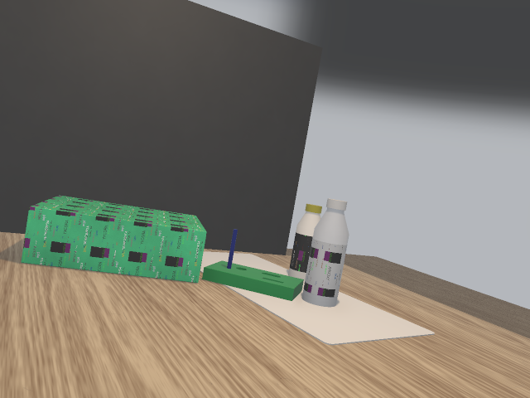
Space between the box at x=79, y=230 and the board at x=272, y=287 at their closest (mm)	8
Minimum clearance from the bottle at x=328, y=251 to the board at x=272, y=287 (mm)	8
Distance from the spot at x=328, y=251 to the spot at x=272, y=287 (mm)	99
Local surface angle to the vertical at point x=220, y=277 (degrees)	0
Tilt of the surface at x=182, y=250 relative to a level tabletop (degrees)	90
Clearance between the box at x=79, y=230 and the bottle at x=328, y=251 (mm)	159
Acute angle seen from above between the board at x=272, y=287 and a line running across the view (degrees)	15
